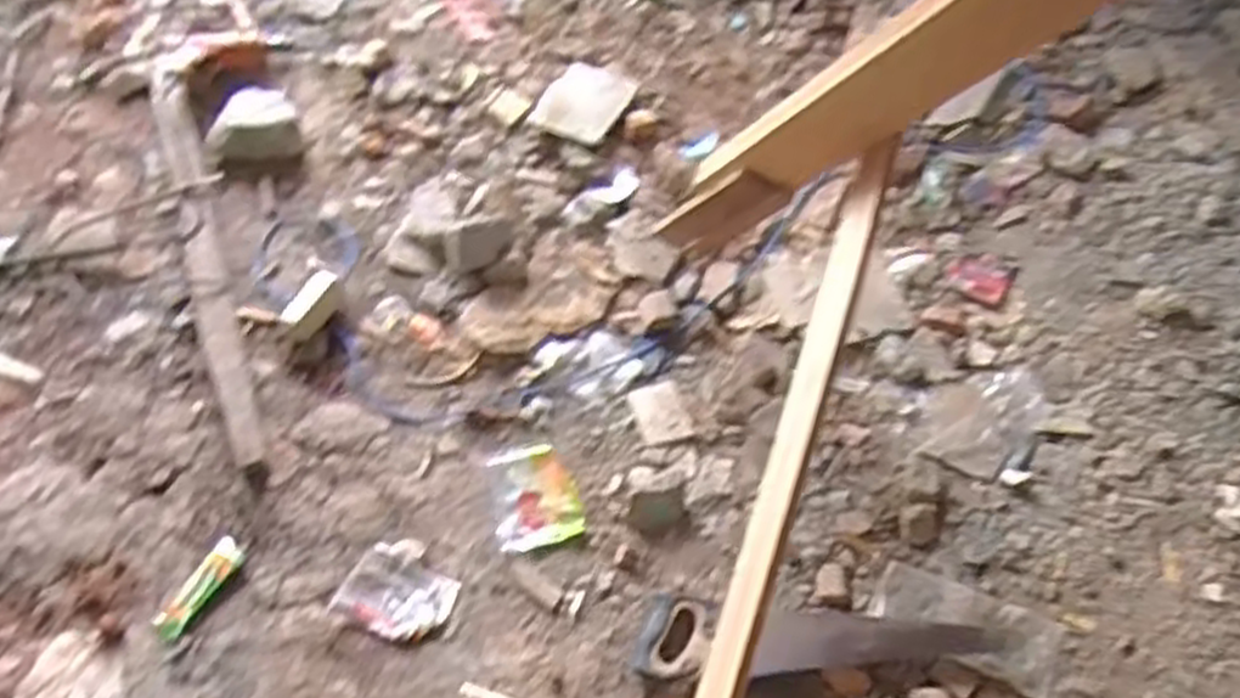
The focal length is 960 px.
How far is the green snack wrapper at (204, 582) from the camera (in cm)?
141.5
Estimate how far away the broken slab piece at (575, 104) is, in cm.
187.2
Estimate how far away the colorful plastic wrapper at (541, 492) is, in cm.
148.9
